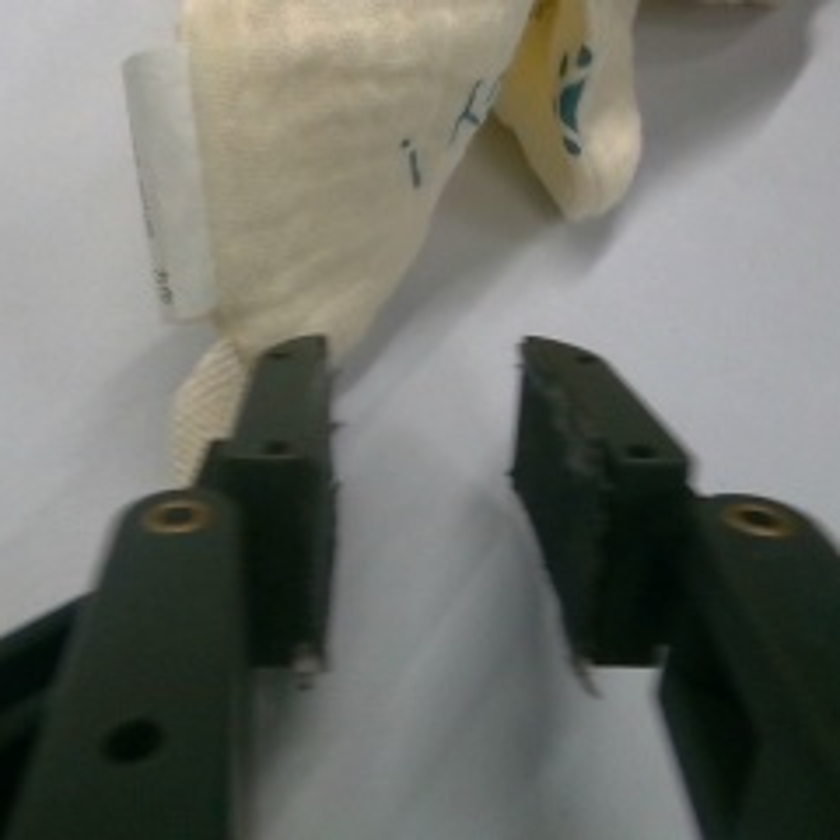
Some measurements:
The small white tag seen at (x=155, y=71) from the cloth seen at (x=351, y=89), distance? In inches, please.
0.9 inches.
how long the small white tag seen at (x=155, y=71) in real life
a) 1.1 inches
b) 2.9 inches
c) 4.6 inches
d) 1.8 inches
a
